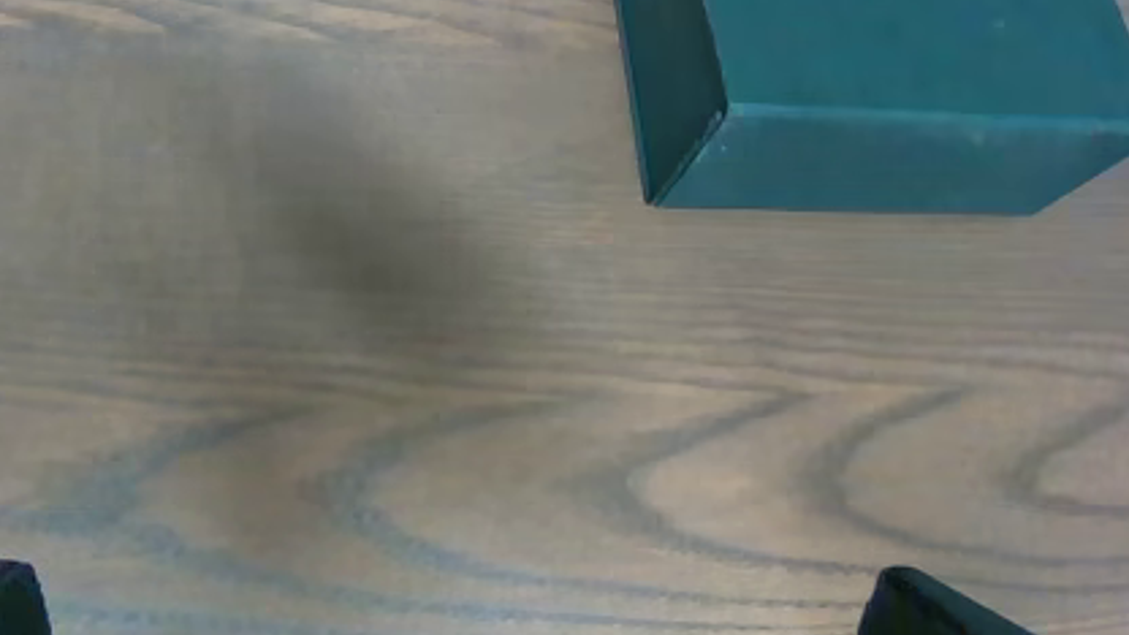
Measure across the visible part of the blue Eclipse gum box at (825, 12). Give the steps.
Actual size ≈ 21.9 cm
Endpoints: (620, 12), (1119, 12)
Size in the image = 1119 - 620 = 499 px
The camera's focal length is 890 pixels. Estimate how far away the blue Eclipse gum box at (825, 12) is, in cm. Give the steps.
Distance from the camera = focal length * actual size / size in the image = 890 * 21.9 / 499 = 39.1 cm
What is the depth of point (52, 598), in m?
0.315
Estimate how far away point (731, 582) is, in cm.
35.6
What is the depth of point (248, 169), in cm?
38.9
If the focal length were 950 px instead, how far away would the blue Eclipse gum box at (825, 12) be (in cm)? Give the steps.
Distance from the camera = focal length * actual size / size in the image = 950 * 21.9 / 499 = 41.7 cm
